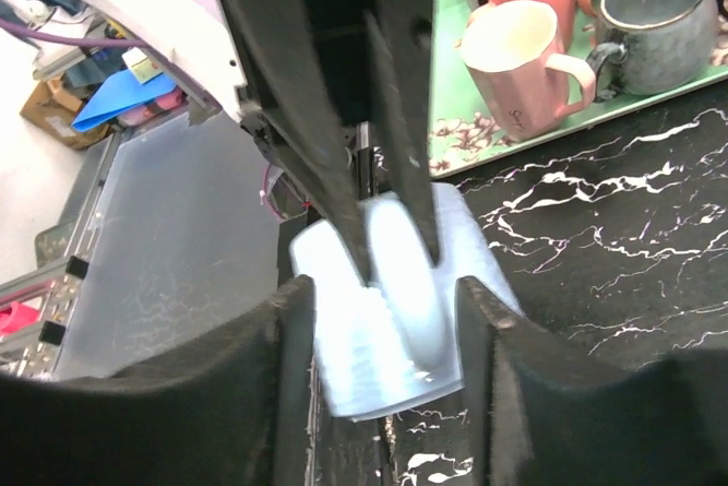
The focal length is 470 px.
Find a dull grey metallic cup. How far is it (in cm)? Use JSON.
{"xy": [659, 11], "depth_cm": 38.0}
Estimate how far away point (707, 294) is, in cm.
33.9
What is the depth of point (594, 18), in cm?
44.9
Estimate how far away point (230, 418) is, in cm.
7.5
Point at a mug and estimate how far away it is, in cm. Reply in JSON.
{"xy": [521, 66], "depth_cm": 38.1}
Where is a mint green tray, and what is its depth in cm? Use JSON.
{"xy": [469, 141], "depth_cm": 50.7}
